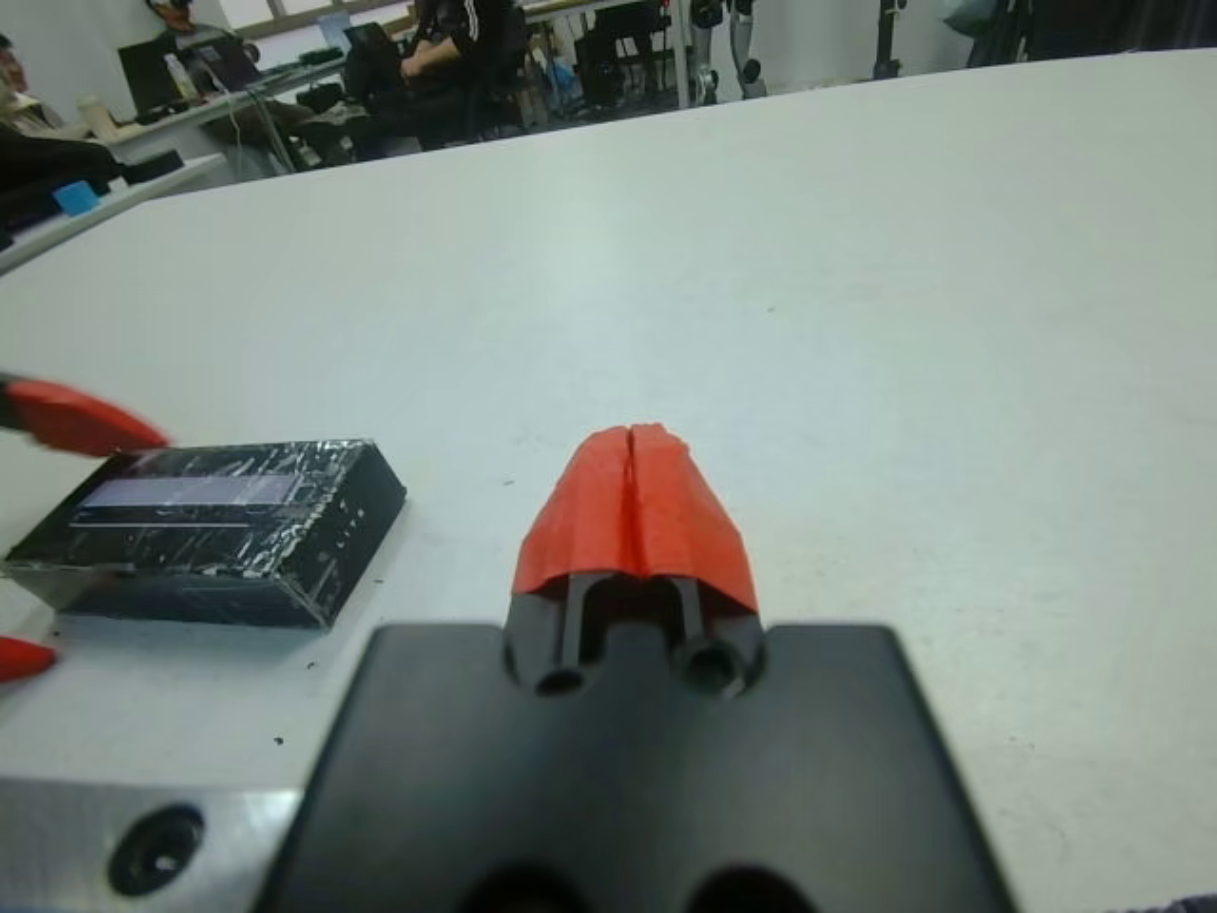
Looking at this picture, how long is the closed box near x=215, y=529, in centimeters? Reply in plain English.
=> Measured along its longest side, the closed box near x=215, y=529 is about 11.2 centimeters.
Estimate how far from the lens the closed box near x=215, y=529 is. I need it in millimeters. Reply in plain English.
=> From where the picture was taken, the closed box near x=215, y=529 is about 158 millimeters away.
